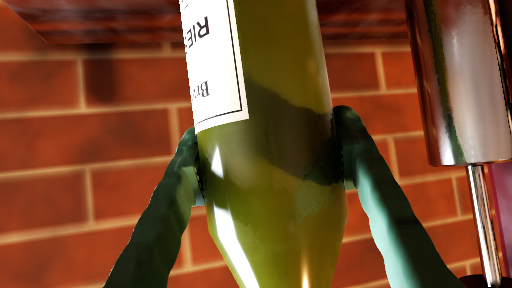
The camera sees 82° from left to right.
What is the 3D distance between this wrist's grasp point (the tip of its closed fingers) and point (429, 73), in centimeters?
11.5

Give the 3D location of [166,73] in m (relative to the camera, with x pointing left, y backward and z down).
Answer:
(0.127, -0.423, -0.100)

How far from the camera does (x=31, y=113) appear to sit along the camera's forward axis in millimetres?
380

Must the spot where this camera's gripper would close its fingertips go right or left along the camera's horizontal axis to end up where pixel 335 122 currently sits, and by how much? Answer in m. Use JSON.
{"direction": "right", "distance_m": 0.033}

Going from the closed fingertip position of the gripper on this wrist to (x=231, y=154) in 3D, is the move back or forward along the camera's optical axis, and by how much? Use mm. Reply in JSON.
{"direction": "back", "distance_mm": 47}

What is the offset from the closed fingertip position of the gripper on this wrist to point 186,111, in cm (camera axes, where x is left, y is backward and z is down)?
(10.8, -24.8, -4.6)

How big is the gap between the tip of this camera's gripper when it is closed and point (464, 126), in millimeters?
117

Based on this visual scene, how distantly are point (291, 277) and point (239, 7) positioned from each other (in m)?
0.120

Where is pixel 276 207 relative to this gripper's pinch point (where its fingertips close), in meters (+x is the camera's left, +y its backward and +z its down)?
(0.000, 0.053, 0.027)

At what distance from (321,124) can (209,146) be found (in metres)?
0.052

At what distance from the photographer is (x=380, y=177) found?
0.373 feet

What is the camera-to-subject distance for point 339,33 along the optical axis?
0.455m

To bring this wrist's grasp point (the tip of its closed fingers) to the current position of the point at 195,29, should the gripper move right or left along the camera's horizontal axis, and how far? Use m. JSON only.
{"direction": "left", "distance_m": 0.037}

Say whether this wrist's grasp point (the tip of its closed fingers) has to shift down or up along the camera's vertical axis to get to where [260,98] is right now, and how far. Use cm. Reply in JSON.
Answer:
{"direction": "up", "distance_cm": 1.9}

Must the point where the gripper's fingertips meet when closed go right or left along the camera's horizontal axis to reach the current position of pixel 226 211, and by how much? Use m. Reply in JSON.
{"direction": "left", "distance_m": 0.021}

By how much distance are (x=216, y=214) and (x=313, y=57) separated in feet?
0.281

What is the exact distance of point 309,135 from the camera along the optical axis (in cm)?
13.0

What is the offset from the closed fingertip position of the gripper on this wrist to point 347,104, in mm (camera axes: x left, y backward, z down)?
(-141, -307, -63)

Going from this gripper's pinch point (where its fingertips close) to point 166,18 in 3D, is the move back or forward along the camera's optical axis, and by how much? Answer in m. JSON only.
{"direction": "forward", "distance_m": 0.178}

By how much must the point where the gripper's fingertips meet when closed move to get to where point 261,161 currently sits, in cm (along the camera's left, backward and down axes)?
(0.6, 5.1, 0.8)
